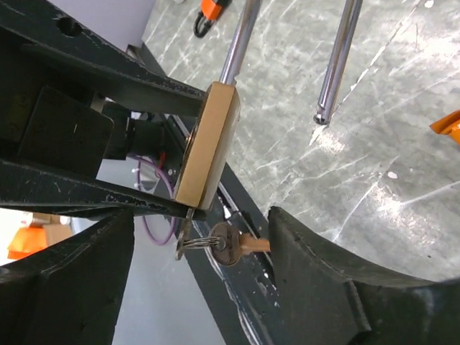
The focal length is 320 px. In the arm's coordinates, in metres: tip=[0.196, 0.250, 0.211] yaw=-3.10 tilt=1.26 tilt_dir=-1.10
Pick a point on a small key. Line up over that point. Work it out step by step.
Small key: at (235, 244)
Where the gripper would land: (201, 212)
Gap right in the picture ≈ 0.014 m
Gap up in the picture ≈ -0.014 m
Picture right, in the arm's axes = (cos(yaw), sin(yaw)) = (cos(-3.10), sin(-3.10)) = (-0.999, -0.042)
Picture up, in the arm's axes = (-sin(yaw), cos(yaw)) = (0.042, -0.999)
Move = gap right × picture right + gap up × picture up = 0.014 × (-0.999, -0.042) + (-0.014) × (0.042, -0.999) = (-0.015, 0.013) m
Target = tip + move = (0.196, 0.250) + (-0.015, 0.013) = (0.181, 0.263) m
Distance to move = √((-0.015)² + 0.013²) = 0.01985 m
Lined up before moving (within 0.02 m)? 0.01985 < 0.02, so yes
